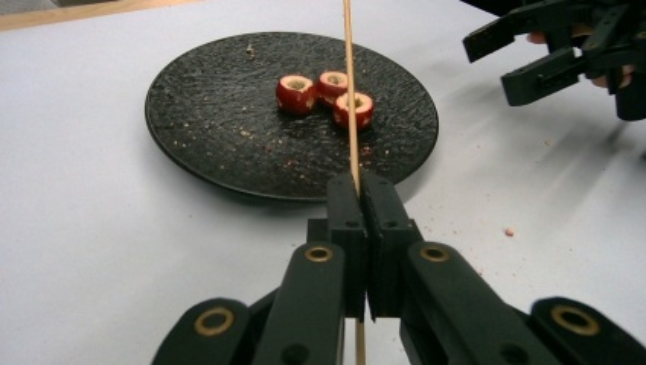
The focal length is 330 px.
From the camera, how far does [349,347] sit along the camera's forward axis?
0.15 metres

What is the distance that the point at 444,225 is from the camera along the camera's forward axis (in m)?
0.21

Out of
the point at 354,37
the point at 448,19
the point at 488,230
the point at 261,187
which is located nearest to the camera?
the point at 261,187

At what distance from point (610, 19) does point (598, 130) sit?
14.0 centimetres

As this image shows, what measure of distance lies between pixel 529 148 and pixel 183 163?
26.3cm

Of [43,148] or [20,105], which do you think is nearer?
[43,148]

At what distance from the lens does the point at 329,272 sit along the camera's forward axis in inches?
2.56

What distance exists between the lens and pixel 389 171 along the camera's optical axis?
207 mm

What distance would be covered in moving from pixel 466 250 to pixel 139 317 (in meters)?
0.18

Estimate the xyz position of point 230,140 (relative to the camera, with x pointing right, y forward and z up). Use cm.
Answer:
(-6.2, 22.0, 2.8)

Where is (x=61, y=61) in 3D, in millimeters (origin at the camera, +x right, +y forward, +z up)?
(-225, 281, 104)

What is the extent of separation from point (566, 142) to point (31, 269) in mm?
379

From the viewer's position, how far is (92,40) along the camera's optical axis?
310 mm

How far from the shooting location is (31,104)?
24.1cm

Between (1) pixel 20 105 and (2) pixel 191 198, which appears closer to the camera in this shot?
(2) pixel 191 198

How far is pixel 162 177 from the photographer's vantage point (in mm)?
207

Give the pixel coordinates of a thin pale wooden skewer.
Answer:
[351,98]

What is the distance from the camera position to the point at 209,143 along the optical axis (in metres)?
0.21
